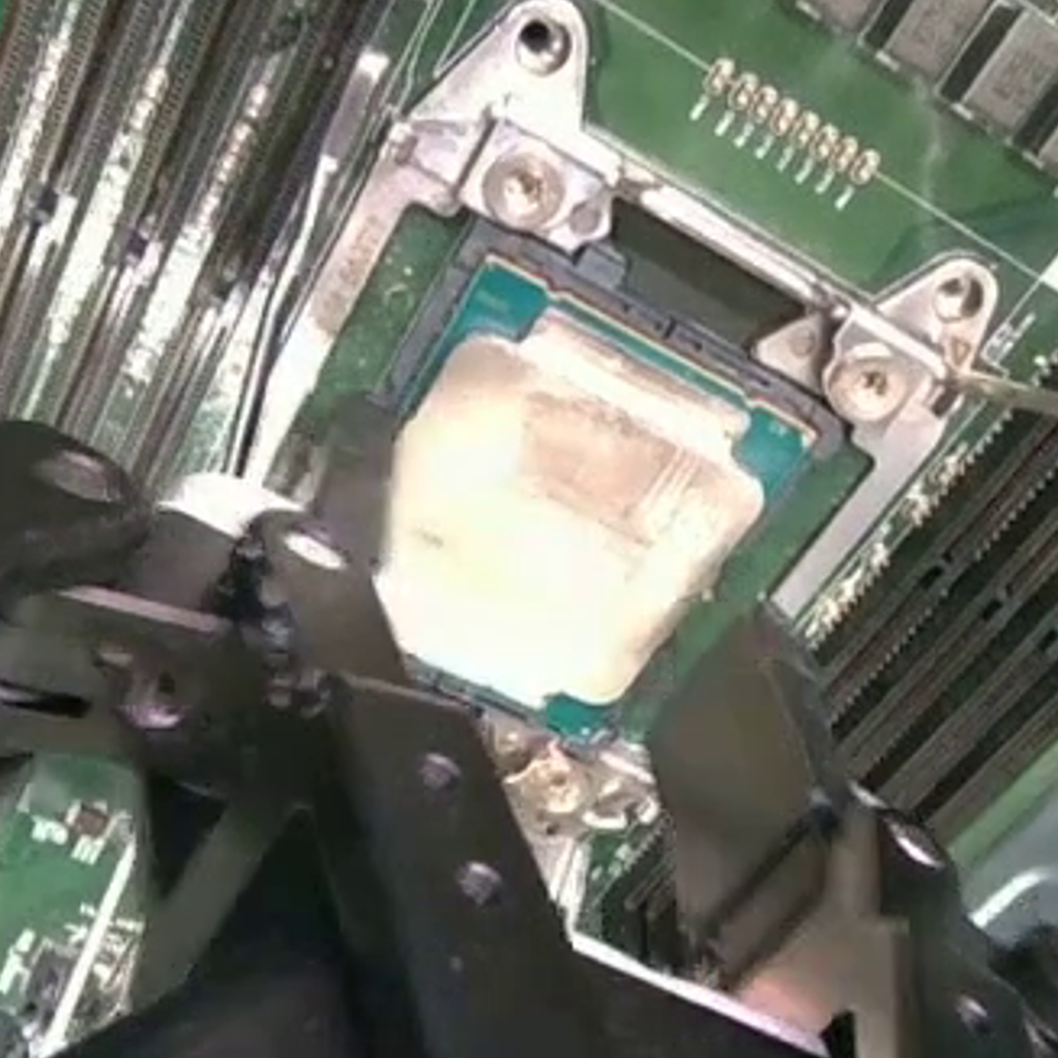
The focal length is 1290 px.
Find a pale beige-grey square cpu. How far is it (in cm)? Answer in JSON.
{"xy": [580, 493], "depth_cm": 15.4}
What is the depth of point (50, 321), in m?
0.148
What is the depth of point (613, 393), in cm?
14.8
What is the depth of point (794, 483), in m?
0.158
